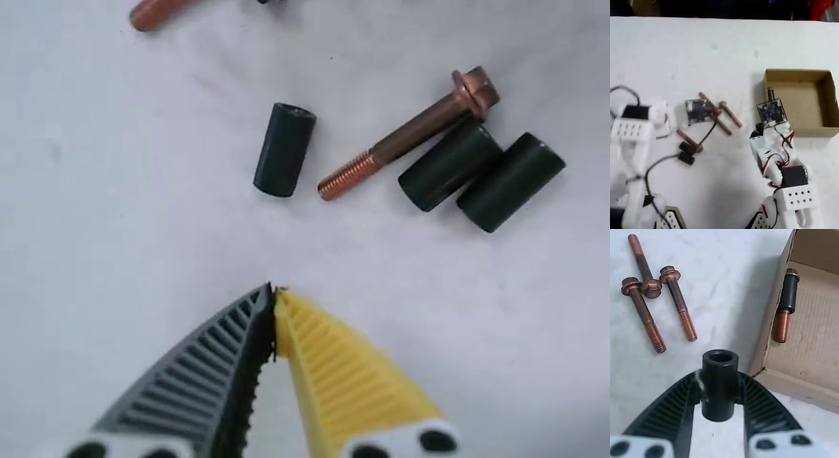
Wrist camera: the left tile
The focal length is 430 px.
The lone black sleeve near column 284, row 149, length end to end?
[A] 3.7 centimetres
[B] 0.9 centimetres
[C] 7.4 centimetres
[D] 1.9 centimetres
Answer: [A] 3.7 centimetres
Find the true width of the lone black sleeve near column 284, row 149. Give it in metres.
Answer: 0.018 metres.
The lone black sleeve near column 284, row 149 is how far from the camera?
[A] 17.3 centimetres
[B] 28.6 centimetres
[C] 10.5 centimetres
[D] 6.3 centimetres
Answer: [A] 17.3 centimetres
